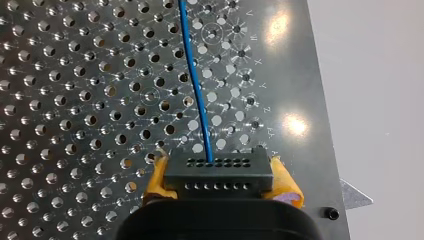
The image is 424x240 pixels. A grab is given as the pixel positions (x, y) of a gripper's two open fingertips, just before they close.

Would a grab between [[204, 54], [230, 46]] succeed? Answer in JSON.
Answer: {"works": false, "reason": "misses"}

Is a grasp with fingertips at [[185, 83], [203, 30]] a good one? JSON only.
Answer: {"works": true}

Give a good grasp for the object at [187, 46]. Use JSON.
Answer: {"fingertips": [[171, 57], [205, 51]]}

